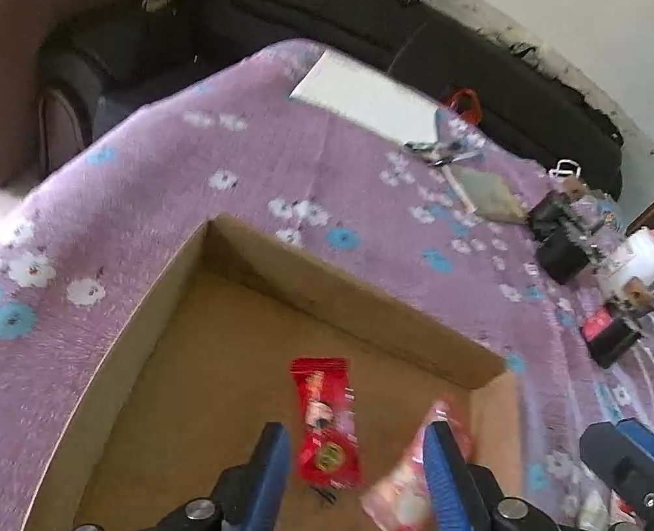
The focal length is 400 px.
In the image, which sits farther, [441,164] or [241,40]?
[241,40]

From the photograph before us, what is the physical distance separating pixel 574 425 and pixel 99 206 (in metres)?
0.39

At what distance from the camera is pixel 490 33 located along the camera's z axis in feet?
4.26

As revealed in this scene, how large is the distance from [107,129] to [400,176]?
937 millimetres

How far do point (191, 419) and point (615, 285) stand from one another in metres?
0.53

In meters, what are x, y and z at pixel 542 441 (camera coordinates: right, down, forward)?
(0.159, 0.126, 0.244)

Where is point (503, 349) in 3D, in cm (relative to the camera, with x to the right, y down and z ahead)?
(13.8, 6.3, 28.9)

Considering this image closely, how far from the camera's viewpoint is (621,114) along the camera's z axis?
1.31 metres

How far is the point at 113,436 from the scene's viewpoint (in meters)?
0.14

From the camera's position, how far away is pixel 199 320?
7.93 inches

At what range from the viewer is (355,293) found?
21.8 cm

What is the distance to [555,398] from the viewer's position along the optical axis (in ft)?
0.91

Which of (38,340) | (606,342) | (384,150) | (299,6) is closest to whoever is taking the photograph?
(38,340)

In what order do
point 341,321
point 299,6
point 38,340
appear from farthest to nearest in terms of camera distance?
point 299,6
point 341,321
point 38,340

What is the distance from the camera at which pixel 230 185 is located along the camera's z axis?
0.917 ft

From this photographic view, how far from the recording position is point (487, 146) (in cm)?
56.7

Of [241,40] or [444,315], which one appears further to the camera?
[241,40]

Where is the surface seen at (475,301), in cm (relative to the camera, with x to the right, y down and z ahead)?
(12.1, 2.7, 31.2)

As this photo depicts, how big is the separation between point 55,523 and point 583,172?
5.673ft

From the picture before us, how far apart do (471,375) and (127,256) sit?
0.22 metres

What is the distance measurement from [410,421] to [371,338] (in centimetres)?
5.4

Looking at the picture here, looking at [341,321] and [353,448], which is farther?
[341,321]

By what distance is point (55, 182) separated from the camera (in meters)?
0.22
